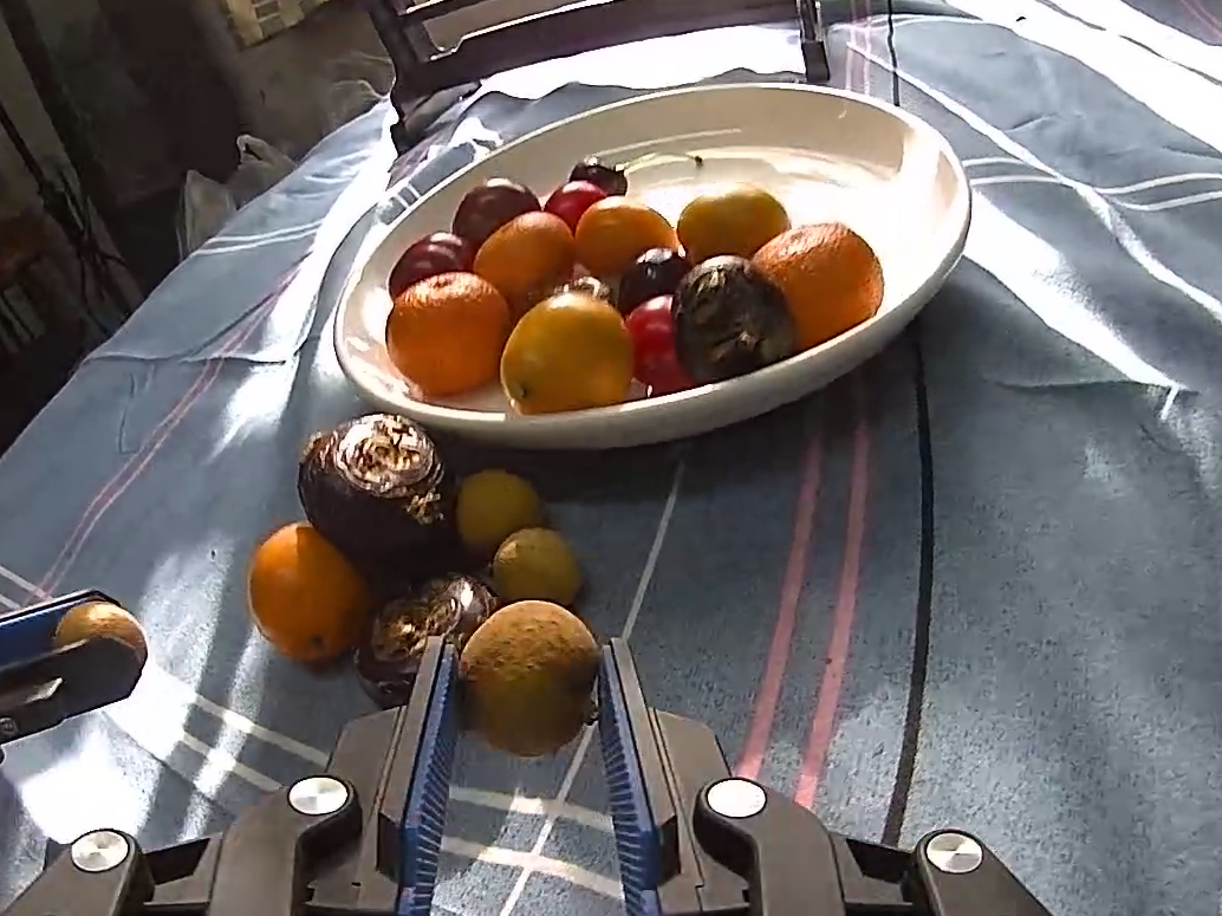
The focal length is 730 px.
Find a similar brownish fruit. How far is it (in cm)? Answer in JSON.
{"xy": [532, 707], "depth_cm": 11.9}
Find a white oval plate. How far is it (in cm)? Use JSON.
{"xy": [821, 145], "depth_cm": 29.2}
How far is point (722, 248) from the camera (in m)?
0.234
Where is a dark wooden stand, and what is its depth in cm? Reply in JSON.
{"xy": [604, 20], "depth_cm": 49.8}
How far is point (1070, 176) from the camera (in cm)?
24.3
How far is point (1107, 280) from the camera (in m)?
0.194
